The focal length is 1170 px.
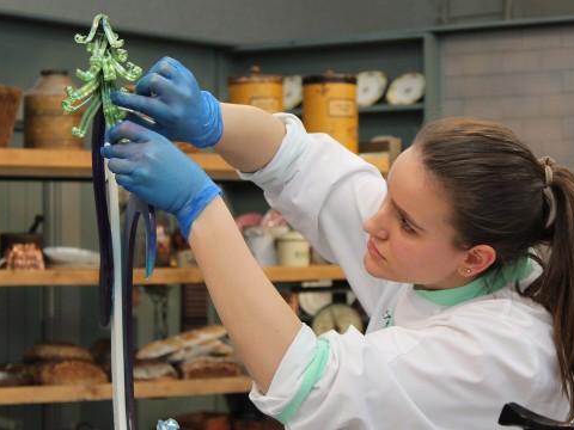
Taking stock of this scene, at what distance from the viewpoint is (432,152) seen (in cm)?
151

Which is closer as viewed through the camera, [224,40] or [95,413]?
[95,413]

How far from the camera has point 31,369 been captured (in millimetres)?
3529

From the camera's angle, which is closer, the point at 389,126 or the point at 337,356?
the point at 337,356

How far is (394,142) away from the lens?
4315mm

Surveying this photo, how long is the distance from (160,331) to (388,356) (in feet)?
10.9

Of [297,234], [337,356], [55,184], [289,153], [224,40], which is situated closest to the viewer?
[337,356]

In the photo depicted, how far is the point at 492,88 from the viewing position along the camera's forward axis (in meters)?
5.25

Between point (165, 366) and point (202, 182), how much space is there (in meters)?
2.34

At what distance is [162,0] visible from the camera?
5519mm

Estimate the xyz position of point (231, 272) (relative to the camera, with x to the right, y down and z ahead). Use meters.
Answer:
(-0.07, 0.07, 1.37)

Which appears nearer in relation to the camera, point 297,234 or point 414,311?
point 414,311

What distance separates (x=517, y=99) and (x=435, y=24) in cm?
150

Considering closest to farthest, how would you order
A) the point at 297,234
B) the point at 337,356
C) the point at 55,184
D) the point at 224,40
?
1. the point at 337,356
2. the point at 297,234
3. the point at 55,184
4. the point at 224,40

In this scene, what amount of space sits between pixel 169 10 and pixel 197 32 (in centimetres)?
20

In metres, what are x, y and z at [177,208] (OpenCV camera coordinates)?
(-0.13, -0.01, 1.36)

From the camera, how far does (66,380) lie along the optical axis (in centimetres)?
343

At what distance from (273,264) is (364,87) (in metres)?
1.64

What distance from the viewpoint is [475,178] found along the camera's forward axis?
149 centimetres

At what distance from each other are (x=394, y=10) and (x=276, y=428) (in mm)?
3355

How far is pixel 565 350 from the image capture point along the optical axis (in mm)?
1531

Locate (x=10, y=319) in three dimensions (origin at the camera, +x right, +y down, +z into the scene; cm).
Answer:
(-102, 38, 433)

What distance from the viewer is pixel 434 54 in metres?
5.21
